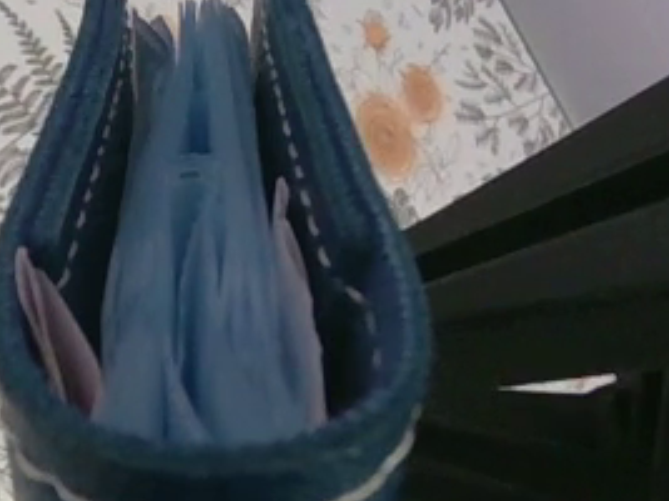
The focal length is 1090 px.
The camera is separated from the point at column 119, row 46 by 7.8 cm.
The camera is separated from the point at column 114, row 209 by 6.7 cm.
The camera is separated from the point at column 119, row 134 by 7.1 cm.
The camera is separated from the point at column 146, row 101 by 7.5 cm.
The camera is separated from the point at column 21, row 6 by 38.7 cm.
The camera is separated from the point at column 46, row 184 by 6.1 cm.
